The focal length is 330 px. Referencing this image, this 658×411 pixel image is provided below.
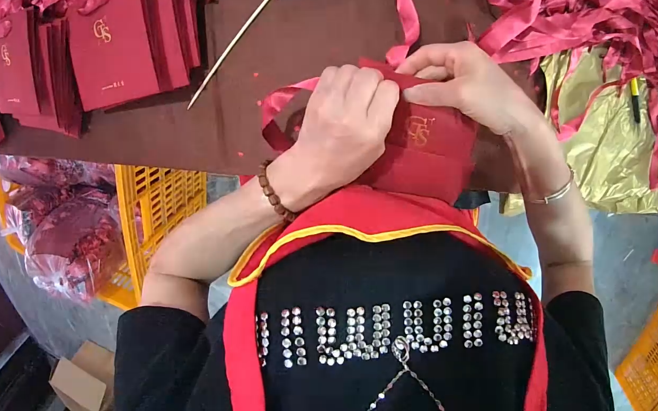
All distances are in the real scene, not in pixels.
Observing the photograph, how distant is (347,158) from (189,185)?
0.750 metres

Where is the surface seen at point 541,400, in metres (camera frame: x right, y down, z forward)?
(0.125, 0.120, 0.139)

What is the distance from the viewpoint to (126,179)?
557 millimetres

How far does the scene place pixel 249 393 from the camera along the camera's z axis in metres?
0.149

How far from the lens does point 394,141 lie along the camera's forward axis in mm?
312

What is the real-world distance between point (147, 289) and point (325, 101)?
0.244m

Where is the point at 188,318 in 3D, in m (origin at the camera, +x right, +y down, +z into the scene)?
(-0.121, 0.098, 0.251)

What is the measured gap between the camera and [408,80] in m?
0.270

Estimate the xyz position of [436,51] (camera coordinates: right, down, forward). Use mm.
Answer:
(89, -129, 242)

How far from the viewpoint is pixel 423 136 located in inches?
11.82

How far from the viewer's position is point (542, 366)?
0.152 m

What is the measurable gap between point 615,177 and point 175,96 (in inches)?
23.00

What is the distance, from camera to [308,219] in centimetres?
21.7

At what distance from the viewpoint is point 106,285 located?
69.9cm

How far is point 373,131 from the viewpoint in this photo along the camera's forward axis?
23.2 cm
